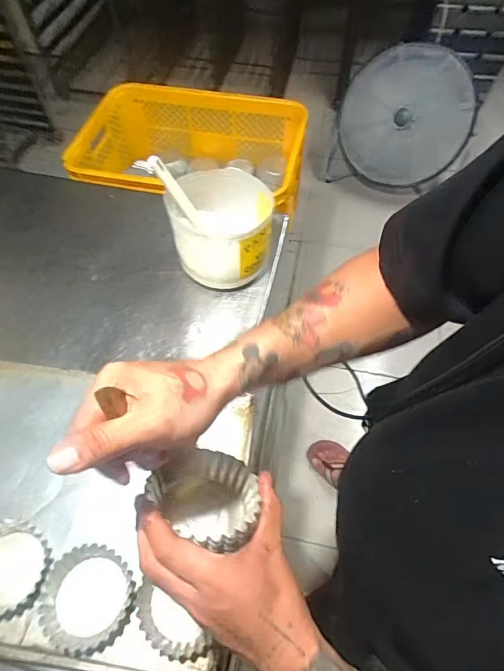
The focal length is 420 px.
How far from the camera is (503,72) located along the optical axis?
7.060 feet

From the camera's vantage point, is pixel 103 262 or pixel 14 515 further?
pixel 103 262

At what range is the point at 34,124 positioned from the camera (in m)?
2.013

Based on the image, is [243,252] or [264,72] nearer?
[243,252]

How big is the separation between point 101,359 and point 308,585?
954mm

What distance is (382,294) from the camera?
0.368m

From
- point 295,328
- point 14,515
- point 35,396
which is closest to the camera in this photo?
point 295,328

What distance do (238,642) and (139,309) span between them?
53.9 centimetres

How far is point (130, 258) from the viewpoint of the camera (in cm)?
79.7

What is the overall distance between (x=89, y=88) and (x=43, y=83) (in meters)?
0.225

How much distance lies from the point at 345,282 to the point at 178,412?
0.188 meters

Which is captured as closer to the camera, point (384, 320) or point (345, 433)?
point (384, 320)

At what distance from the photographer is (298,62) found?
2240 mm

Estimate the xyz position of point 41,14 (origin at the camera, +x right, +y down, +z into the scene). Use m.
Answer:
(-1.084, -1.656, 2.128)

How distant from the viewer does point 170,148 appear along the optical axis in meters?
1.174

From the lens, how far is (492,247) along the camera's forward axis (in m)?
0.294

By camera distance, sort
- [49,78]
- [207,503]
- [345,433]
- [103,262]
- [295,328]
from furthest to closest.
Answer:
[49,78], [345,433], [103,262], [207,503], [295,328]

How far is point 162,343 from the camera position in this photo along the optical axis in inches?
27.72

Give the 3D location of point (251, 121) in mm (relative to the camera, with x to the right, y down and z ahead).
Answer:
(-2, -543, 1059)

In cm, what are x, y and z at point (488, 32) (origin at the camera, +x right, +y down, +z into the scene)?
(109.2, -140.3, 194.6)

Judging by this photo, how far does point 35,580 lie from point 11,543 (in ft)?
0.189

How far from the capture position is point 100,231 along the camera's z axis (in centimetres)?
82.2

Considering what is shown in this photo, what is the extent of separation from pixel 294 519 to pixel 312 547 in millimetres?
88
